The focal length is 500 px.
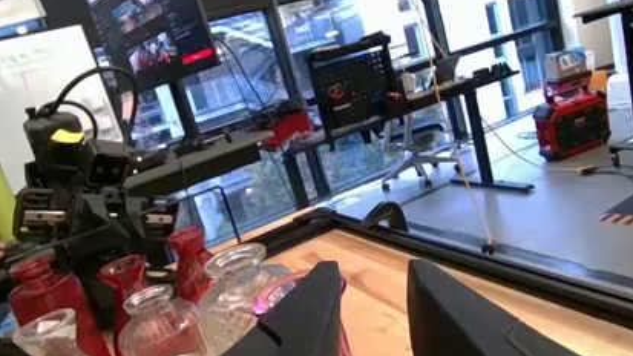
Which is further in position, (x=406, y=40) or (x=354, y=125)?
(x=406, y=40)

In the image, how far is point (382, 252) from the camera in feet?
2.223

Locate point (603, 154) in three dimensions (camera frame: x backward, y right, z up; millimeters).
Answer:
(-3517, 2057, 170)

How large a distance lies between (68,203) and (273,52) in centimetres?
333.6

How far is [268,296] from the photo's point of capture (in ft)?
0.885

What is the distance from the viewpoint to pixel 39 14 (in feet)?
10.299

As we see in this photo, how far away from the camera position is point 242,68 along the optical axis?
362.7 cm

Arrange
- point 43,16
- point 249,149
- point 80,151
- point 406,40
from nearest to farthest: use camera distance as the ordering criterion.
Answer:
point 80,151 → point 249,149 → point 43,16 → point 406,40

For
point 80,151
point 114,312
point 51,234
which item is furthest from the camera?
point 80,151

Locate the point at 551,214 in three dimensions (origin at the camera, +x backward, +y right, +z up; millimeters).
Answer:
(-2805, 1342, -207)

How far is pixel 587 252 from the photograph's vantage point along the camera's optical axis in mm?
2258

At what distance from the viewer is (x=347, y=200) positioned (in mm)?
3815

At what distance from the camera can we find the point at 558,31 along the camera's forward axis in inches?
194.94

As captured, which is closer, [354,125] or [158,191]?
[158,191]

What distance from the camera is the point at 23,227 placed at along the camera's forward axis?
52.8cm

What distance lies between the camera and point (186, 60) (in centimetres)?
127.4

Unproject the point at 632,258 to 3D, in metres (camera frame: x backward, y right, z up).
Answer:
(-2.108, 1.372, -0.350)

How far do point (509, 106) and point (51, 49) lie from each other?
3.847m

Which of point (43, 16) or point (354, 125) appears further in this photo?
point (43, 16)

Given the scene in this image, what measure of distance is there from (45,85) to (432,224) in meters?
2.517

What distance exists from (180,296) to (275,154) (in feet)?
9.141

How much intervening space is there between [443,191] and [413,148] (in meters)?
0.460

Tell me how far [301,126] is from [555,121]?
199.3 centimetres
